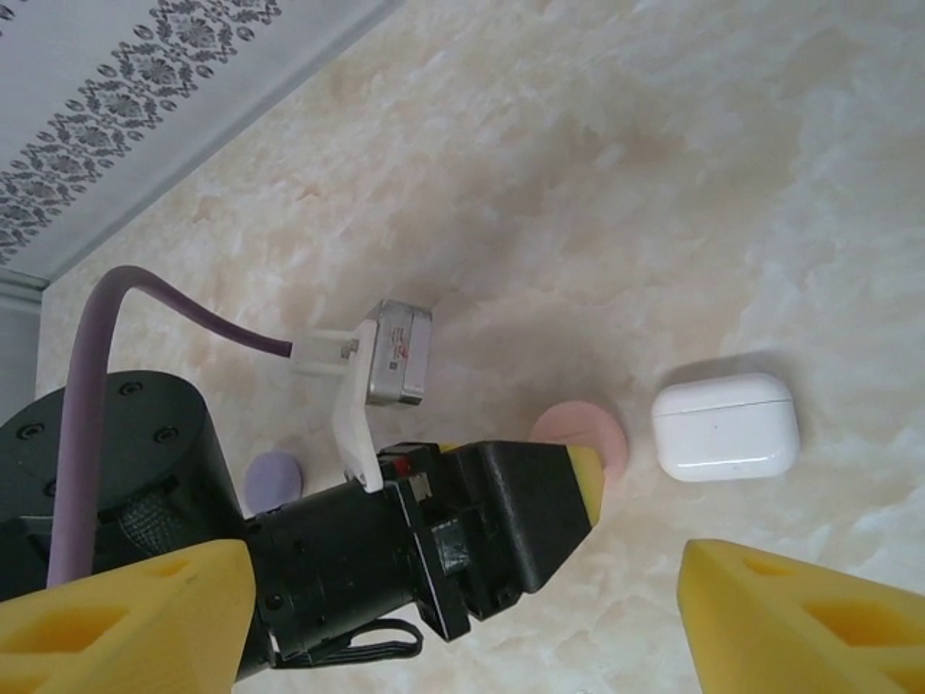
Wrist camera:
> which one is more distant the round purple case at (270, 477) or the pink case at (594, 434)
the round purple case
> How far away does the white case at (726, 427) sit from the point where this was shot? A rough figure will do.
24 cm
> How wide should I open the fingers to get around the white case at (726, 427)? A rough figure will do.
6 cm
> How far do you reckon the white case at (726, 427) is from the pink case at (594, 434)? A rough figure will do.
6 cm
